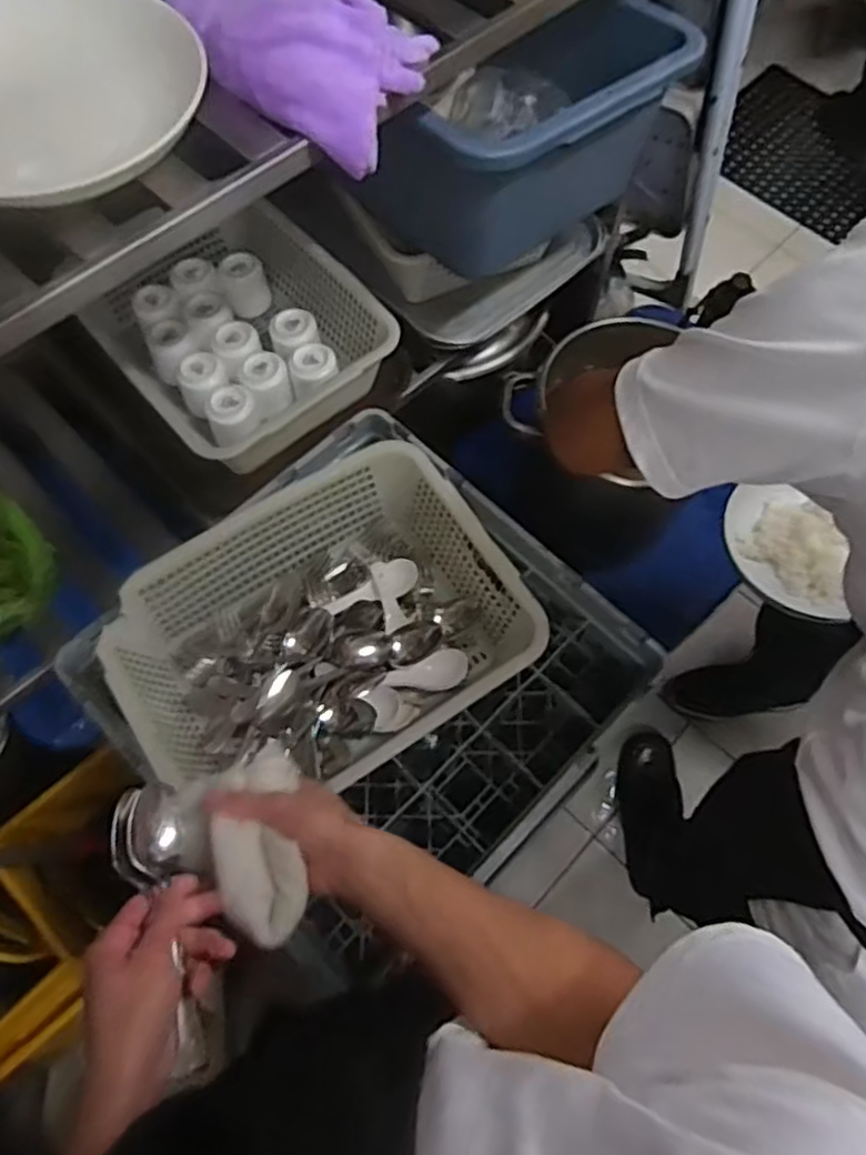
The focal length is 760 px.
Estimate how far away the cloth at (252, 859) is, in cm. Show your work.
Edge pixels: (256, 753), (272, 950)
Physical span: about 15.4 cm
Span in the image = sqrt((272 - 256)^2 + (950 - 753)^2) = 198 px
Depth = focal length * physical span / span in the image = 760 * 15.4 / 198 = 59.1 cm
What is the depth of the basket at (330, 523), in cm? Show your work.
Edge pixels: (140, 747), (492, 539)
Physical span: about 43.6 cm
Span in the image = sqrt((492 - 140)^2 + (747 - 539)^2) = 409 px
Depth = focal length * physical span / span in the image = 760 * 43.6 / 409 = 81.0 cm
